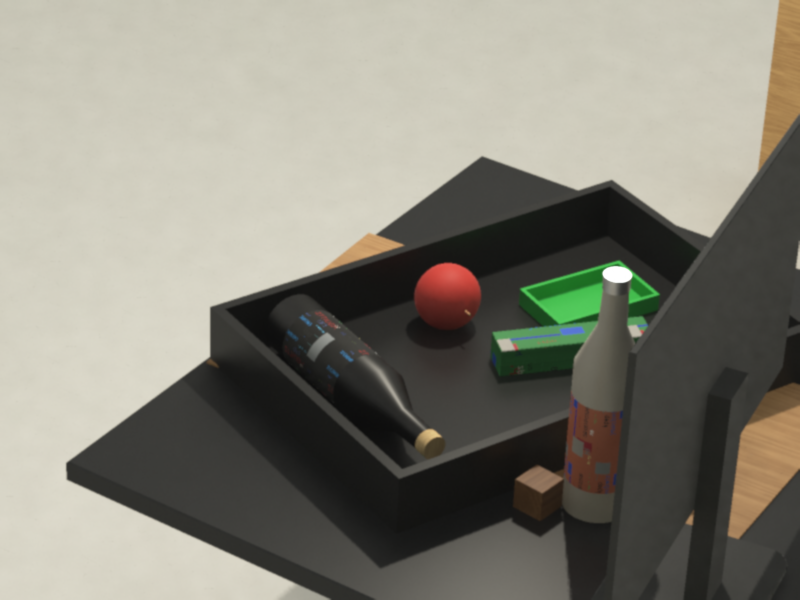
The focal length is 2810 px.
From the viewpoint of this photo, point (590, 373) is 3.02 m away.
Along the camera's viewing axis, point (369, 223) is 4.88 m out.
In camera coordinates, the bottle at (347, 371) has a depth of 3.23 m.
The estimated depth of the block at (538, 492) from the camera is 3.10 m.
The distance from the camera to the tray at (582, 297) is 3.50 m.
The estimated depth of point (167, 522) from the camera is 3.12 m.
